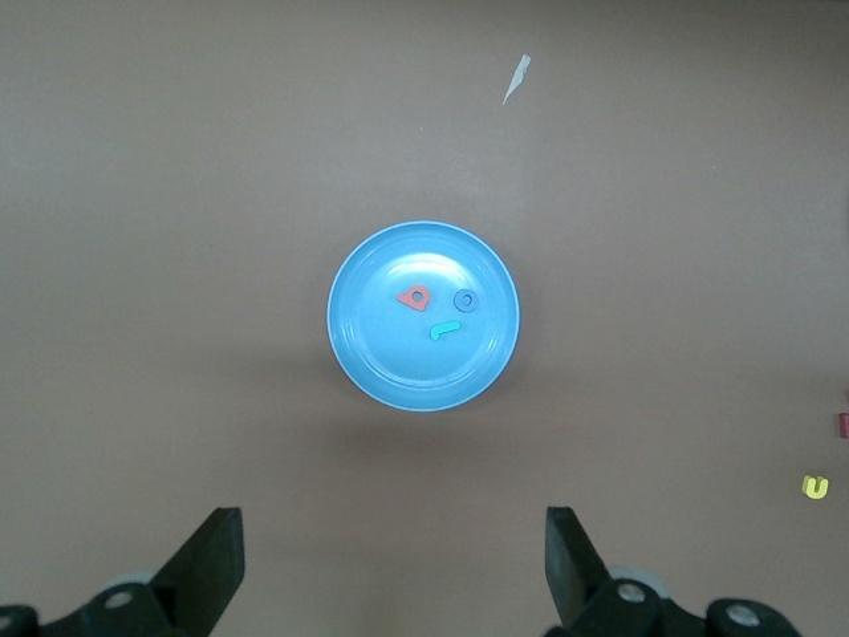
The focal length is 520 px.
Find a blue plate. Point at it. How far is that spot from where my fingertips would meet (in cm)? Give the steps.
Where the fingertips would meet: at (396, 518), depth ≈ 16.4 cm
Blue plate: at (422, 305), depth ≈ 54.3 cm
Forward = object depth - fingertip depth = 54.3 - 16.4 = 37.9 cm
Right of the fingertips ≈ 0.4 cm
Down from the fingertips ≈ -8.2 cm
Distance = √(forward² + right² + down²) = √(37.9² + 0.4² + (-8.2)²) = 38.8 cm
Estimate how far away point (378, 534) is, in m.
0.580
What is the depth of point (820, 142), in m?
0.536
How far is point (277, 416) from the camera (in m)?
0.563
